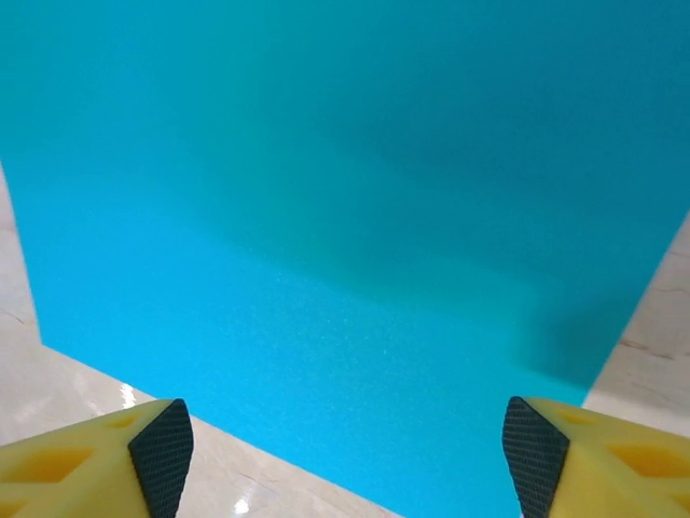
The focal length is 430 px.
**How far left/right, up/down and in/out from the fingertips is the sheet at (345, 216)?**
0.0 cm left, then 3.5 cm up, then 3.2 cm forward

